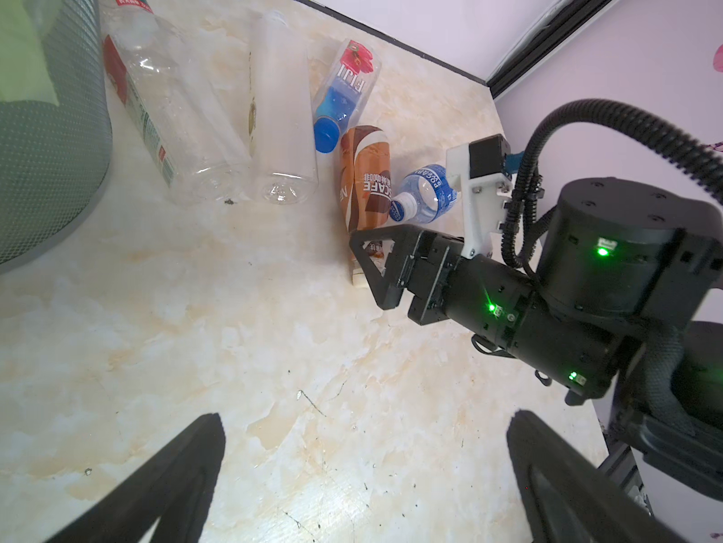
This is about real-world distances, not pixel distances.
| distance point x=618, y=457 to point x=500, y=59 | 0.767 m |
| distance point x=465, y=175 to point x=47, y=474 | 0.332 m |
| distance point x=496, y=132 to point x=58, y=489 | 0.741 m |
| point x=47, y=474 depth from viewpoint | 0.190 m |
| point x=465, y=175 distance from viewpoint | 0.235 m |
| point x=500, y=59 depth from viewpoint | 0.656 m |
